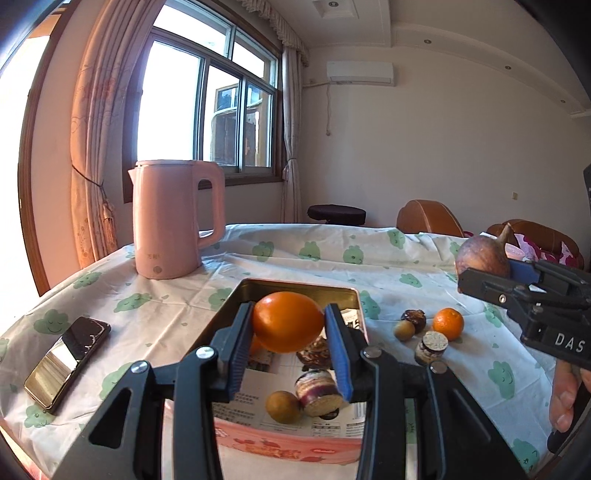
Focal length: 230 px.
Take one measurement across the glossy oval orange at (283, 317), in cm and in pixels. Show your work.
Real span: about 3.2 cm
Opposite edges: (280, 291), (289, 353)
Apparent span = sqrt((289 - 280)^2 + (353 - 291)^2) = 63 px
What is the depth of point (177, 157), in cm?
121.2
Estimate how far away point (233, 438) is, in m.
0.105
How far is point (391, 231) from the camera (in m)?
0.501
